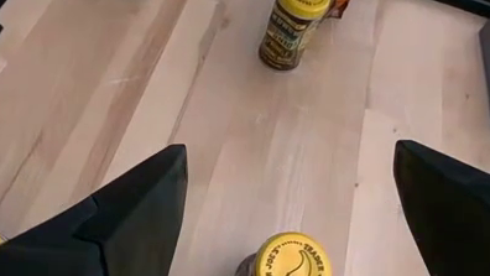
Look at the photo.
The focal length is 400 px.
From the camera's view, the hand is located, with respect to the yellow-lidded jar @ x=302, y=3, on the left.
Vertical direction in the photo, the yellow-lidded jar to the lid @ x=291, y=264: down.
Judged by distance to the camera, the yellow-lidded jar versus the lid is farther.
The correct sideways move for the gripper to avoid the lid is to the left.
